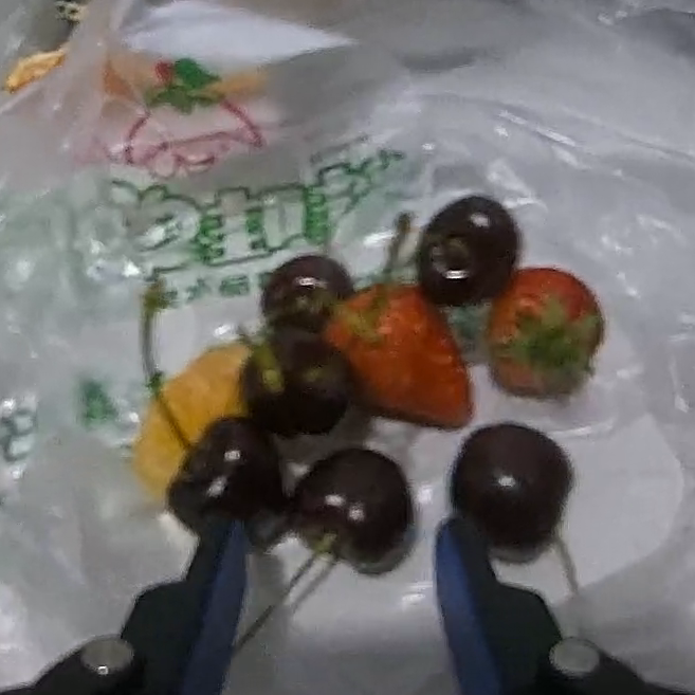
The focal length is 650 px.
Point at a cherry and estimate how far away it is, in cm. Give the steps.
Pixel: (351, 507)
Edges: (301, 479), (413, 534)
Apparent size = √((413 - 301)² + (534 - 479)²) = 125 px
Physical size ≈ 2.6 cm
Depth = focal length · physical size / apparent size = 650 · 2.6 / 125 = 13.5 cm
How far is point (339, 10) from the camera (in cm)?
19.9
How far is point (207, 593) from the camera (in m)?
0.094
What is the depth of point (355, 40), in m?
0.211
